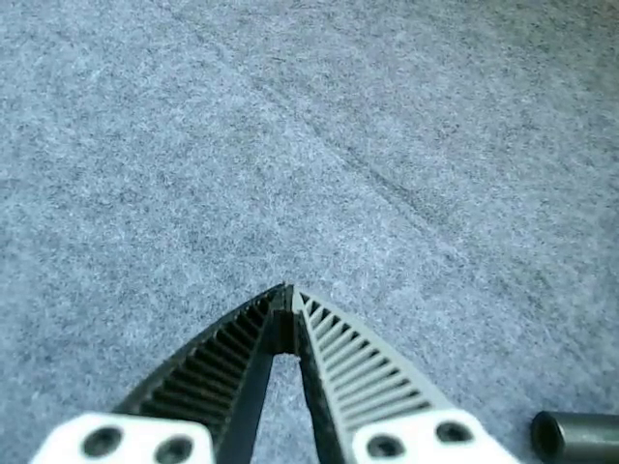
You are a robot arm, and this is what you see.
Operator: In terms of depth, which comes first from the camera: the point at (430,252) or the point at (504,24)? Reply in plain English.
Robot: The point at (430,252) is the nearer one.
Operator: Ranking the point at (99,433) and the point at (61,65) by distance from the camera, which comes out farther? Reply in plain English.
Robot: I'd go with the point at (61,65).
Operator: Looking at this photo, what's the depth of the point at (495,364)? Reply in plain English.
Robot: 6.4 inches, roughly.
